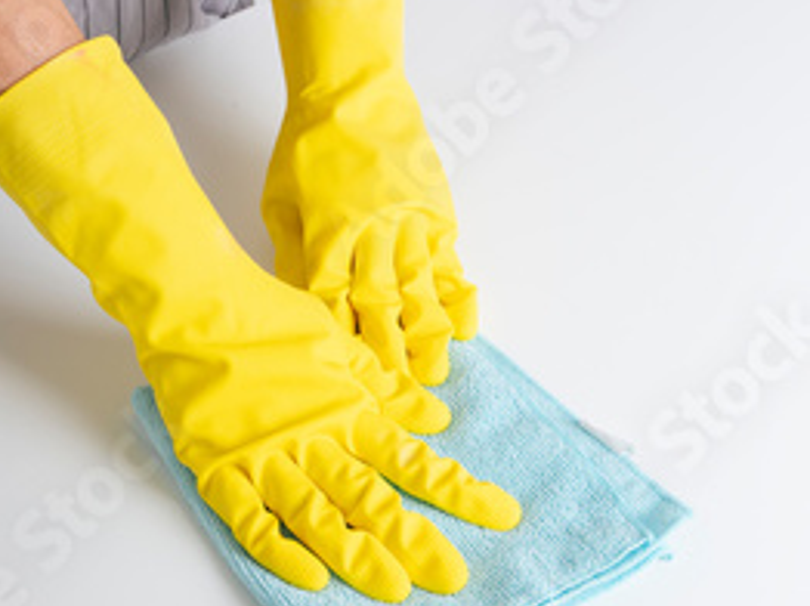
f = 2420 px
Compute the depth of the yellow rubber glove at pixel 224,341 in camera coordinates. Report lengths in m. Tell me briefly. Depth: 1.027 m.
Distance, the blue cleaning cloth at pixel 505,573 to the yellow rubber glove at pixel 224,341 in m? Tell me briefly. That's roughly 0.160 m.
